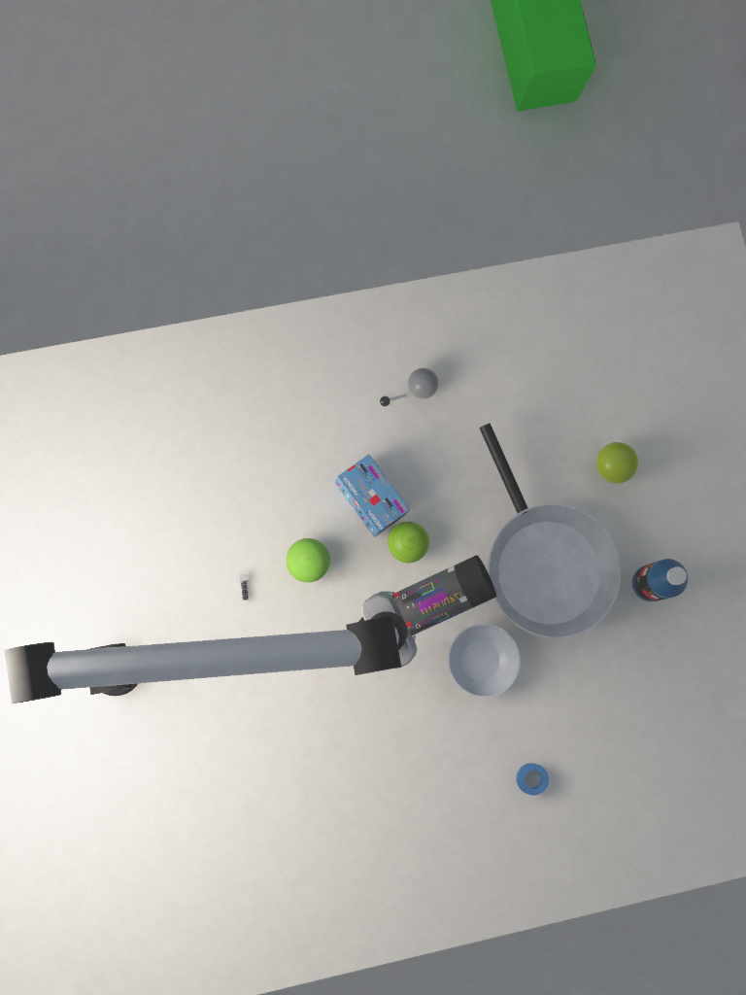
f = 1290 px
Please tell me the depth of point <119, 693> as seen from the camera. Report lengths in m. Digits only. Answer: 2.21
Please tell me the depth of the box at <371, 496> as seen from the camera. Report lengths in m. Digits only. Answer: 2.25
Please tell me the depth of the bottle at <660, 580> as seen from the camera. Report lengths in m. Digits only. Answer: 2.22
